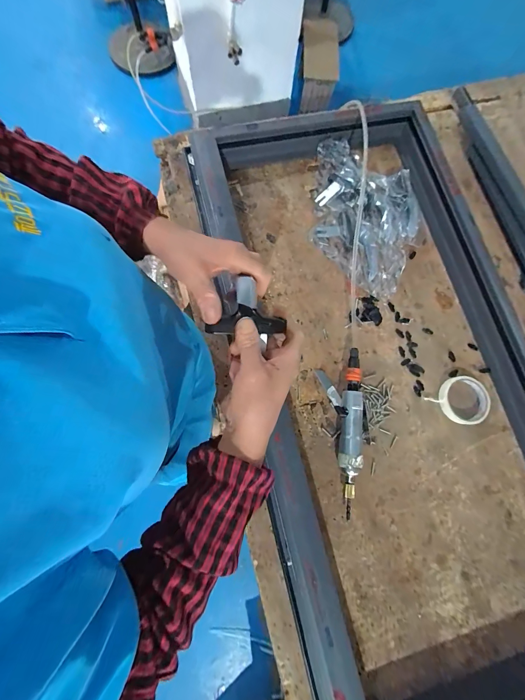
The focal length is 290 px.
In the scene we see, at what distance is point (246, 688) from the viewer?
1.048m

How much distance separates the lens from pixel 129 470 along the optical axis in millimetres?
204

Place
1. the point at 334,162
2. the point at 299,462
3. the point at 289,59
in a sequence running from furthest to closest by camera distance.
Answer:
the point at 289,59 > the point at 334,162 > the point at 299,462

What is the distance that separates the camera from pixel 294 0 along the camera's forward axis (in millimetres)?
1147

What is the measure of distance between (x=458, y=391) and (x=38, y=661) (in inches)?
26.17

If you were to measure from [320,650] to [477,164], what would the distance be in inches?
39.54

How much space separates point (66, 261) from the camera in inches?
8.59

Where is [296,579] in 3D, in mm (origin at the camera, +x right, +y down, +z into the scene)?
(53, 363, 457)

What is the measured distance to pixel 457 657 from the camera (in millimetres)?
469

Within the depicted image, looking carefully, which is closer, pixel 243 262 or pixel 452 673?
pixel 243 262

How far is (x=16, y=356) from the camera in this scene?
0.171 m

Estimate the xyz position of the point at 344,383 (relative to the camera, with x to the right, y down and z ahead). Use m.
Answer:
(0.161, 0.067, 0.569)

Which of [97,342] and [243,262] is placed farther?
[243,262]

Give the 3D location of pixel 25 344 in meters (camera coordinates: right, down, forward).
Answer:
(-0.145, -0.003, 0.177)

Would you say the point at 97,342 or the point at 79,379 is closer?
the point at 79,379

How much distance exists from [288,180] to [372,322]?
37.9cm

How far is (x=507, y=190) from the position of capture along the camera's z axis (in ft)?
2.111

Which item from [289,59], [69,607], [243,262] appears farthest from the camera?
[289,59]

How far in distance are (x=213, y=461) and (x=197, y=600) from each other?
0.114m

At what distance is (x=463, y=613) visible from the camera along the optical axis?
0.485 metres

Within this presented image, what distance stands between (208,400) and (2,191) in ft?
1.055

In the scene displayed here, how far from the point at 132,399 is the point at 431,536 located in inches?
22.43

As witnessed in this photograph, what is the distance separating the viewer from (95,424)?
0.192 metres
